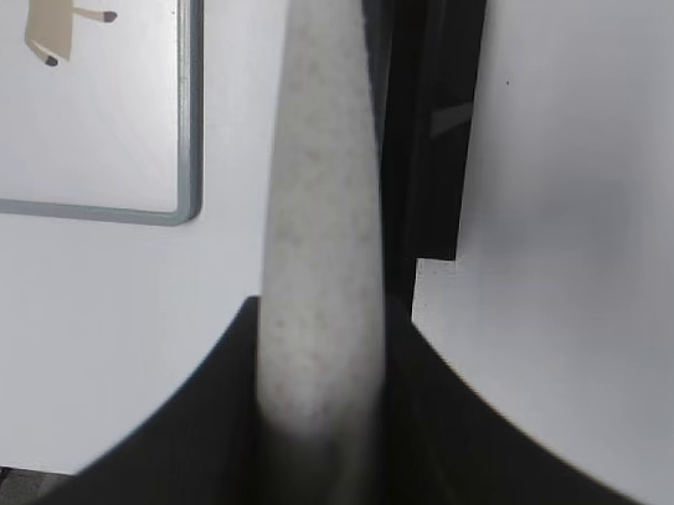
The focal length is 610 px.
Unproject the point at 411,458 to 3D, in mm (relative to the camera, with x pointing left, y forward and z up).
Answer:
(-9, 74, -24)

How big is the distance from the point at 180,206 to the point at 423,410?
0.271 meters

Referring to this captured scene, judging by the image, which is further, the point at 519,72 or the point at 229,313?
the point at 229,313

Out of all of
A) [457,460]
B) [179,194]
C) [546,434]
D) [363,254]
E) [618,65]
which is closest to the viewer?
[457,460]

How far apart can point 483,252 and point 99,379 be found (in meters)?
0.235

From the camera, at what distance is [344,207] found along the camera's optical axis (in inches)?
3.51

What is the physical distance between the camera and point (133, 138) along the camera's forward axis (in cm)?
32.0

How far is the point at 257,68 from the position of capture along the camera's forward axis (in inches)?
12.13

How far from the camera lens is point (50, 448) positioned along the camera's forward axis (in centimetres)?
38.4

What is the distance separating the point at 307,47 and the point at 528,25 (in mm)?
236

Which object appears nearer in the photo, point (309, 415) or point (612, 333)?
point (309, 415)

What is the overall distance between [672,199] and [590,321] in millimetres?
76

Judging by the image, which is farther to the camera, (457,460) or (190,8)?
(190,8)

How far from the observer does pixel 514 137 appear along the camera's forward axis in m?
0.309

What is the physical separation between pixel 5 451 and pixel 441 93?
1.112 feet

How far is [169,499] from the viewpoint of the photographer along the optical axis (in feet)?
0.201

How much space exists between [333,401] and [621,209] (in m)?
0.278

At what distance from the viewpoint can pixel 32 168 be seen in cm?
32.9

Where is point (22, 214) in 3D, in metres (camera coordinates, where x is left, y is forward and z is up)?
(0.175, 0.339, 0.022)

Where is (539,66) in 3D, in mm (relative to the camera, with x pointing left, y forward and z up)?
(-100, 298, 92)

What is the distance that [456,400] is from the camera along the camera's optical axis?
8.3 centimetres

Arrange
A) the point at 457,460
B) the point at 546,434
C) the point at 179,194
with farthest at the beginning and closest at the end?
the point at 546,434 → the point at 179,194 → the point at 457,460

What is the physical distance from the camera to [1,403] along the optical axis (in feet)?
1.237
